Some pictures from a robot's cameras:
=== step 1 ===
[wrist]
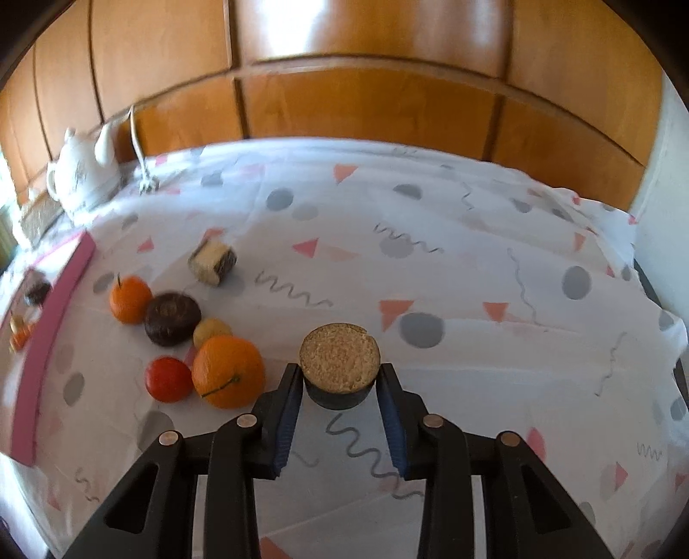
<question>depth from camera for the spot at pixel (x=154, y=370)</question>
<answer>Depth: 0.124 m.</answer>
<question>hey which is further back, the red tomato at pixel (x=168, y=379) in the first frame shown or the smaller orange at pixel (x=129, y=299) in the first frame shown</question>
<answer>Looks like the smaller orange.</answer>
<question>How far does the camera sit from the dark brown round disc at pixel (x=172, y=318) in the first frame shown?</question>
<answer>Roughly 0.151 m from the viewpoint.</answer>
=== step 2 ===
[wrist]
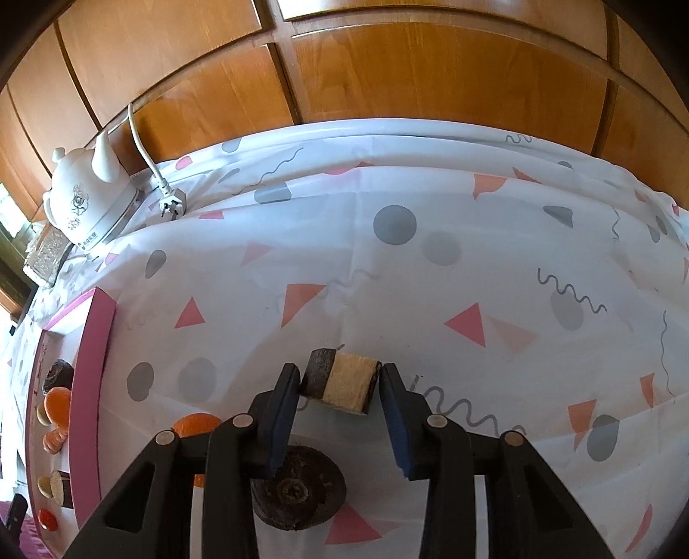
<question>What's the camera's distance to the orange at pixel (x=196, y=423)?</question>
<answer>Depth: 0.101 m.</answer>
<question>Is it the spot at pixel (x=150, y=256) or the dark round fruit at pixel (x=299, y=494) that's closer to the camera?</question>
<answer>The dark round fruit at pixel (x=299, y=494) is closer to the camera.</answer>
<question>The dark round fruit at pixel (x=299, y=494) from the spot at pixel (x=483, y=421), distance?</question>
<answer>Roughly 0.092 m in a straight line.</answer>
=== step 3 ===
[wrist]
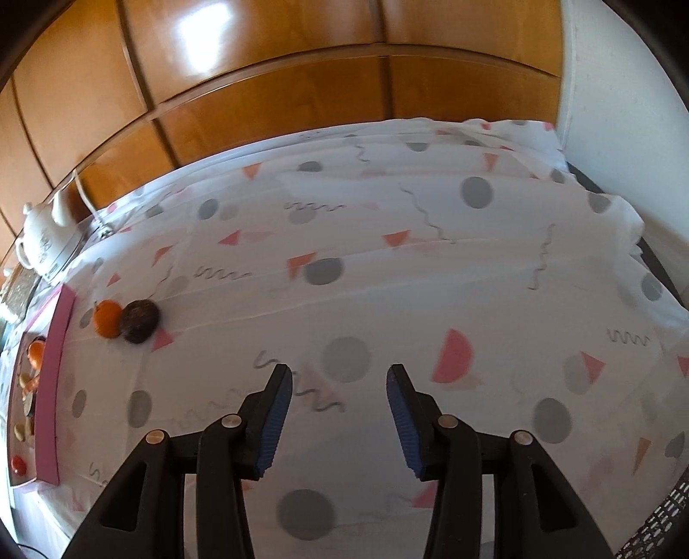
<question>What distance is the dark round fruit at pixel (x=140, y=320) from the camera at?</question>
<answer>Roughly 0.178 m.</answer>
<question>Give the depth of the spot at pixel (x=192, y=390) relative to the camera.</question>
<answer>The spot at pixel (x=192, y=390) sits about 0.157 m away.</answer>
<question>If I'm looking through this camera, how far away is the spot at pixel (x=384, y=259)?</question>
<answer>0.204 m, roughly.</answer>
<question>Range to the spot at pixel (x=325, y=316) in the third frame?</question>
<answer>I'd estimate 0.180 m.</answer>
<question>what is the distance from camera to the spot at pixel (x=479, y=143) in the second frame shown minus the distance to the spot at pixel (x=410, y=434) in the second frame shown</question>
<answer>0.138 m.</answer>
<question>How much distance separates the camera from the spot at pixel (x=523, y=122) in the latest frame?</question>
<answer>Its depth is about 0.250 m.</answer>
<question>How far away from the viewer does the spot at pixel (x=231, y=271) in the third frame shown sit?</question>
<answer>Roughly 0.223 m from the viewpoint.</answer>
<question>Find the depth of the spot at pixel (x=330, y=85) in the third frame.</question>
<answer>I'd estimate 0.307 m.</answer>
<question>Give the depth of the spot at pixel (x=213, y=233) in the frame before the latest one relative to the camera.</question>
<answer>Approximately 0.198 m.</answer>
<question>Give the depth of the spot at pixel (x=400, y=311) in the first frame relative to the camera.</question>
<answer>Looks like 0.179 m.</answer>
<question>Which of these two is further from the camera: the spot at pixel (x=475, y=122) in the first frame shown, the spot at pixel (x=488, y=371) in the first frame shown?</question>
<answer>Probably the spot at pixel (x=475, y=122) in the first frame shown.</answer>
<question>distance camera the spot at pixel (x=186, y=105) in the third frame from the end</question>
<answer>Estimated at 0.306 m.</answer>
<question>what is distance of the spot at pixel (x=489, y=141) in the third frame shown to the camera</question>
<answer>Depth: 0.287 m.</answer>
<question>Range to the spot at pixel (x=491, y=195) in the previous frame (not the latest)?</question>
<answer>About 0.153 m from the camera.</answer>
